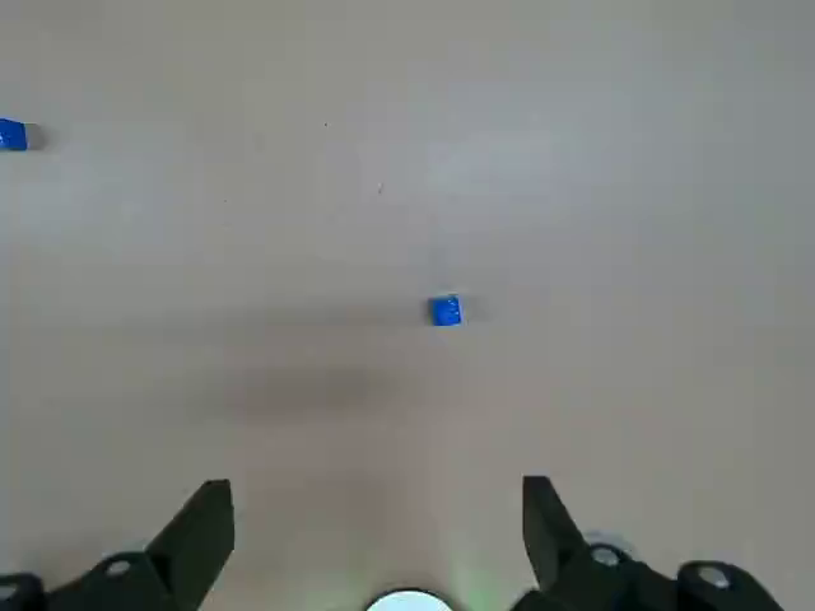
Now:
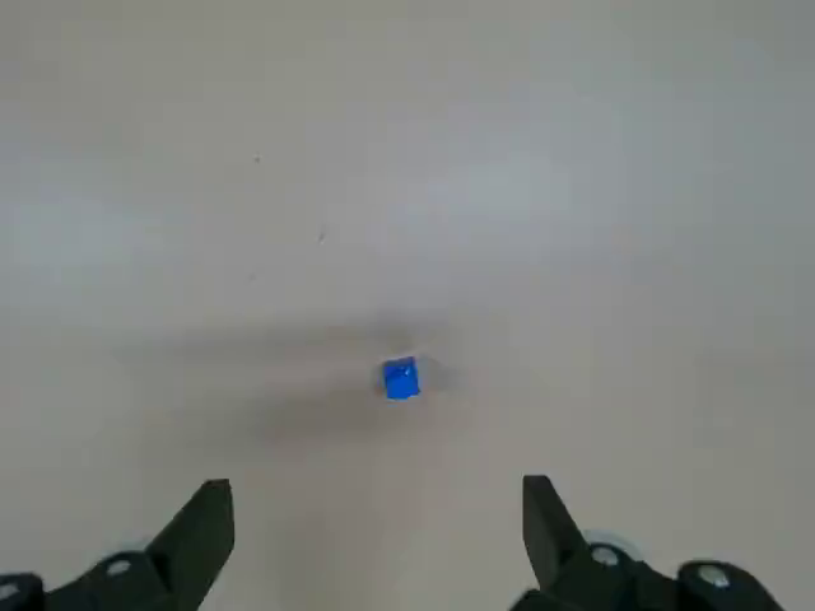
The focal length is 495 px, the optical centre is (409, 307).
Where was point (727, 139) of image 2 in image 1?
[721, 105]
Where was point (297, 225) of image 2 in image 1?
[364, 177]
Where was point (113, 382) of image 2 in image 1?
[209, 309]
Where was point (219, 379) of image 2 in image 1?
[298, 307]
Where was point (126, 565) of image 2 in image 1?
on the gripper
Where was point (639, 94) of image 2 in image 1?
[650, 67]
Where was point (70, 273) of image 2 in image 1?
[172, 217]
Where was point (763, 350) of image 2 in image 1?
[743, 281]
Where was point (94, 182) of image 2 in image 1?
[192, 140]
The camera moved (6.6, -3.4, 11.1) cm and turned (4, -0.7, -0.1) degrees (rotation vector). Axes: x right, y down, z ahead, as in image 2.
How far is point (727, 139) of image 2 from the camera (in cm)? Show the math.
In image 1: (721, 105)
Lens distortion: small
Without the rotation = (721, 105) rotated by (-4, 0.7, 0.1) degrees = (722, 143)
Disparity in x = 722 - 727 = -5 px, too small to triangulate
Estimated depth ~ 47.8 cm
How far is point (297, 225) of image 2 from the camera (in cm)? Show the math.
In image 1: (364, 177)
Lens distortion: small
Without the rotation = (364, 177) rotated by (-4, 0.7, 0.1) degrees = (371, 213)
Disparity in x = 371 - 297 = 74 px
Pixels from centre = 371 - 409 = -38 px
Depth = (focal length * move right - pixels from centre * move ahead) / disparity = (495 * 6.6 - (-38) * 11.1) / 74 = (3267 - (-421.8)) / 74 = 3688.8 / 74 = 49.8 cm
